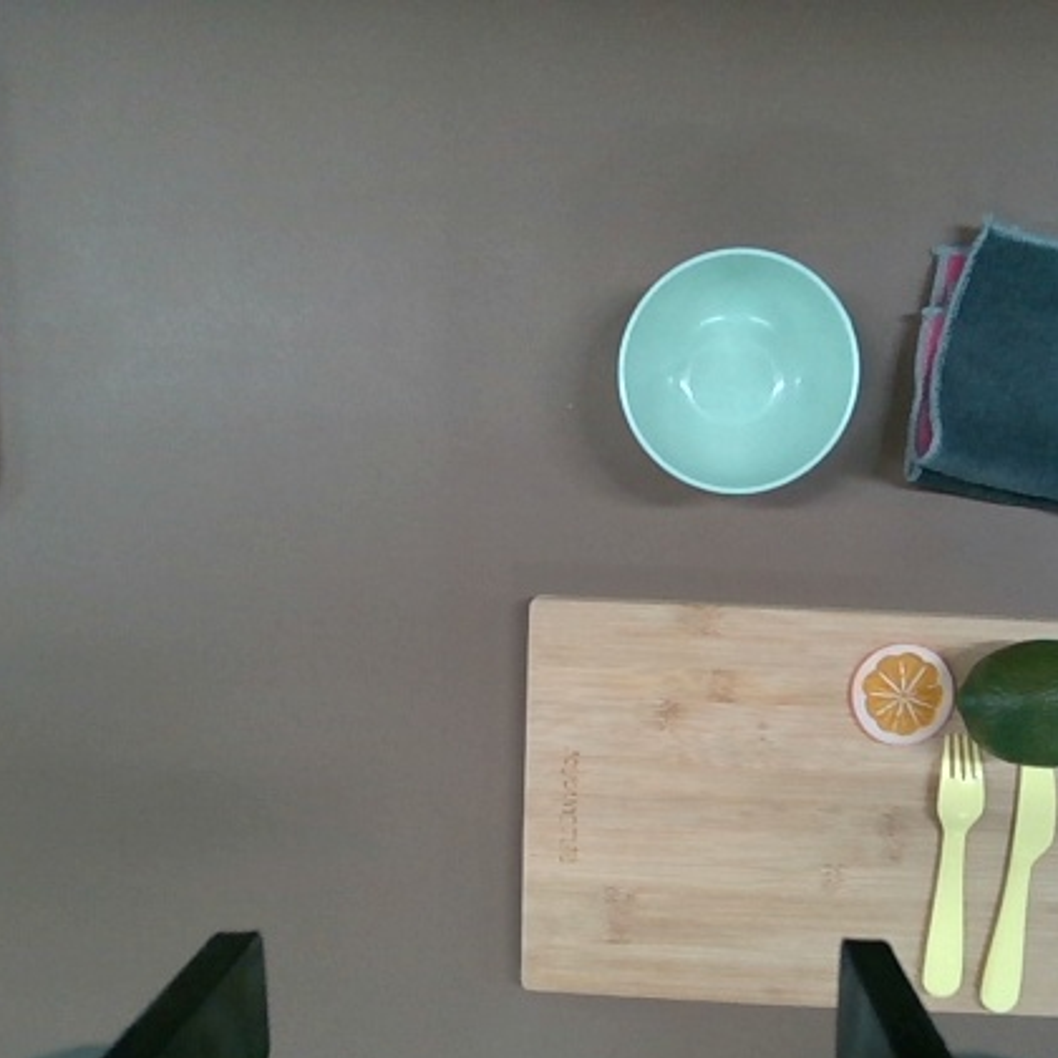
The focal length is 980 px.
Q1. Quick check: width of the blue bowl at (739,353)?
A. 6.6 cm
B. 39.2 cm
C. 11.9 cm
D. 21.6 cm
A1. C

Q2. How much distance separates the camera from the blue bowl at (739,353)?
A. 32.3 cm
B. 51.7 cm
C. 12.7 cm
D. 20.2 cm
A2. B

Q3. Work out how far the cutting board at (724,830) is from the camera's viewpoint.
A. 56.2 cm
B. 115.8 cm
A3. A

